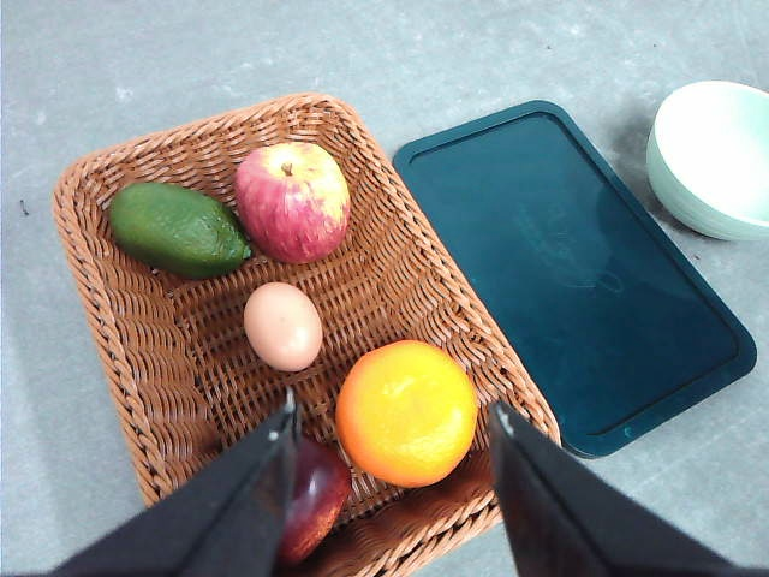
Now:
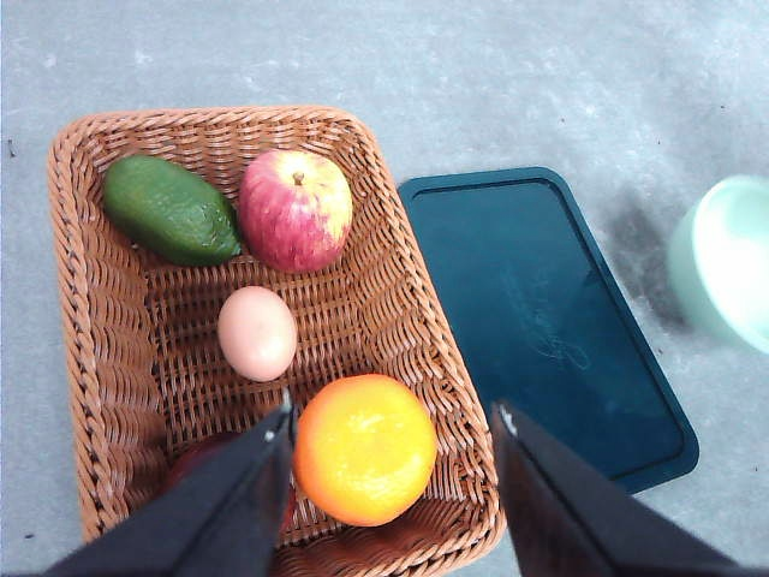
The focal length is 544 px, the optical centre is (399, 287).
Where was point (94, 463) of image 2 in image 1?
[153, 476]
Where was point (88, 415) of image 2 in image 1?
[139, 434]
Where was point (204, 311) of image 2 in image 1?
[232, 318]
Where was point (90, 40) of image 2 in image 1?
[72, 88]
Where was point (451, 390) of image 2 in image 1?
[480, 340]
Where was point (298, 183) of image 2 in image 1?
[288, 174]
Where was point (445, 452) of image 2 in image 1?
[487, 401]
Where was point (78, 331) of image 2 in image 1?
[114, 359]
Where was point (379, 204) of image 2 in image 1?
[373, 176]
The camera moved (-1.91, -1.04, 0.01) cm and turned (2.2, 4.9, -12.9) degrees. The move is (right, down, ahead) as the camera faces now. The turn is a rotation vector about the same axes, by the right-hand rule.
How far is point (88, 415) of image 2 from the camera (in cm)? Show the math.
In image 1: (139, 434)
Lens distortion: small
Without the rotation = (139, 434) rotated by (-2.2, -4.9, 12.9) degrees = (46, 393)
Disparity in x = 46 − 88 = -42 px
Pixels from centre = 46 − 399 = -353 px
Depth = (focal length × move right − pixels from centre × move ahead) / disparity = (544 × (-1.91) − (-353) × 0.01) / (-42) = (-1039.04 − (-3.53)) / (-42) = -1035.51 / (-42) = 24.7 cm
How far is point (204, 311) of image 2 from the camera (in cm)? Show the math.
In image 1: (232, 318)
Lens distortion: small
Without the rotation = (232, 318) rotated by (-2.2, -4.9, 12.9) degrees = (174, 295)
Disparity in x = 174 − 204 = -30 px
Pixels from centre = 174 − 399 = -225 px
Depth = (focal length × move right − pixels from centre × move ahead) / disparity = (544 × (-1.91) − (-225) × 0.01) / (-30) = (-1039.04 − (-2.25)) / (-30) = -1036.79 / (-30) = 34.6 cm
